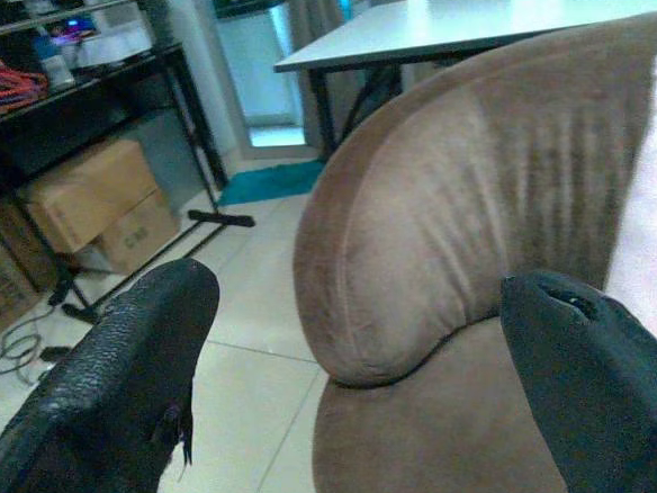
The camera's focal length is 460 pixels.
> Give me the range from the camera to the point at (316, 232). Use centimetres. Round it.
58
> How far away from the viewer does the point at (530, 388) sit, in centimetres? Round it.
9
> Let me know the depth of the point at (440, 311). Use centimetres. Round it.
65
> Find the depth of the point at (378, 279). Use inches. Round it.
23
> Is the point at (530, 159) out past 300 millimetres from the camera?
Yes
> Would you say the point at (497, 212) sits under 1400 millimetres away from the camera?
Yes
